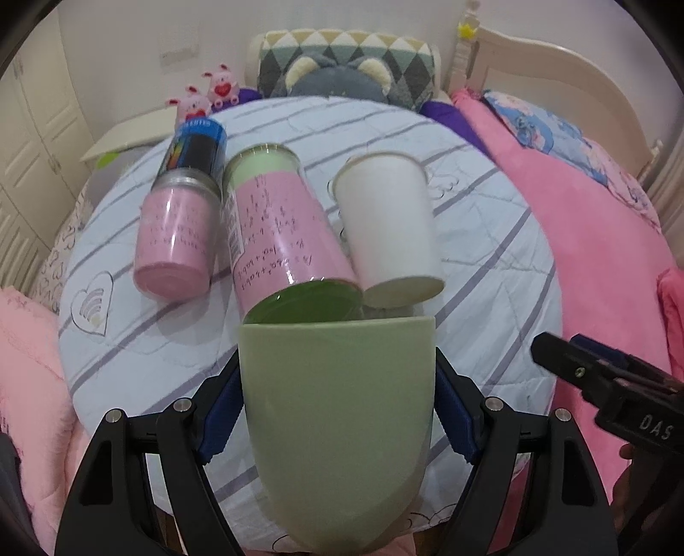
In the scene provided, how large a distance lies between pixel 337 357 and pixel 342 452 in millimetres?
35

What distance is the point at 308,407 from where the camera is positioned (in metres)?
0.081

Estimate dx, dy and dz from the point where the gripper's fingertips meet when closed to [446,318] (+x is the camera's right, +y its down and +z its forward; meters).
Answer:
(0.077, -0.009, 0.039)

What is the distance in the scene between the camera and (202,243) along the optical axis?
15.4 cm

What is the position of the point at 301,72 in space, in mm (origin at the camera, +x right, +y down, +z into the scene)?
(-116, -699, 676)

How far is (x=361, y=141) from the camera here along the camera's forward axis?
28.7cm

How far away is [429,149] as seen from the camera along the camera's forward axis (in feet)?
0.939

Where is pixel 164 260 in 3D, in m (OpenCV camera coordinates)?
(-0.100, -0.012, 0.131)

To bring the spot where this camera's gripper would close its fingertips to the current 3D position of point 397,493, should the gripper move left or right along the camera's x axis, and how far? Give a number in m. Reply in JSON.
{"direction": "right", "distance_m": 0.025}

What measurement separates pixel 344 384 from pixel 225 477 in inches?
4.31

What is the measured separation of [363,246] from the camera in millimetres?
147

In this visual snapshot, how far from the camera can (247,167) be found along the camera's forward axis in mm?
159

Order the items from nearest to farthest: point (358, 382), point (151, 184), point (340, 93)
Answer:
point (358, 382) → point (151, 184) → point (340, 93)

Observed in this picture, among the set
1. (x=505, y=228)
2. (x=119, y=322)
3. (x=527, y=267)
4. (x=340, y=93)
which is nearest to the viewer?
(x=119, y=322)

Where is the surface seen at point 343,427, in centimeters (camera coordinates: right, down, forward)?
(0.2, 4.9, 7.9)

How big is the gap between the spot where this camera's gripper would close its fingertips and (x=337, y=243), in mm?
57

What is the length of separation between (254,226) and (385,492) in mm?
138

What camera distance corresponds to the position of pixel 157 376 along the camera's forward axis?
0.139m

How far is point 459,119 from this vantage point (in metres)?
0.677

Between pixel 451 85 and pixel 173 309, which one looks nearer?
pixel 173 309

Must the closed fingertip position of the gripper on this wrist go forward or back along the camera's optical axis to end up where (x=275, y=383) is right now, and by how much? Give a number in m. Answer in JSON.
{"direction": "back", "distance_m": 0.047}

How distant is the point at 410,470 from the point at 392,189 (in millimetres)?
146

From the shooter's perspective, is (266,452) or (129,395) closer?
(266,452)

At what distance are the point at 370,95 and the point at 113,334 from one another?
0.884 m

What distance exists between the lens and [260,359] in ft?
0.280

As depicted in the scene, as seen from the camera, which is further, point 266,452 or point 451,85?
point 451,85

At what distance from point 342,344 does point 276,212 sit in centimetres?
8.3
